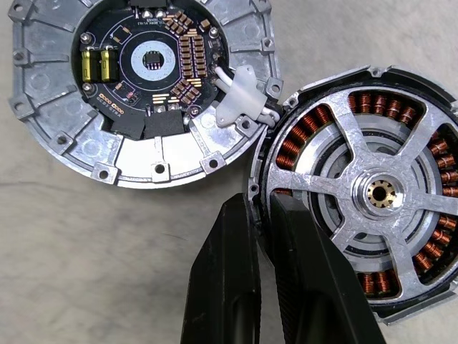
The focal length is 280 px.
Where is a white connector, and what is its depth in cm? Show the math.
Position in the image: (243, 97)
Opposite edges: (246, 65), (247, 116)
Span in the image = √((247 − 246)² + (116 − 65)²) = 51 px
Physical span ≈ 1.8 cm
Depth = focal length × physical span ÷ span in the image = 280 × 1.8 ÷ 51 = 9.9 cm
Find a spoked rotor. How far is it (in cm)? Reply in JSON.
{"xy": [378, 193], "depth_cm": 10.0}
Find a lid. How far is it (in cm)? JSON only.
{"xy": [143, 87], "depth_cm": 10.3}
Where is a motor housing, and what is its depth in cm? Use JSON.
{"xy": [358, 193], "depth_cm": 9.8}
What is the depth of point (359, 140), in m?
0.101
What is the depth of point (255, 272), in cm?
6.1
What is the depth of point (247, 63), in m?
0.103
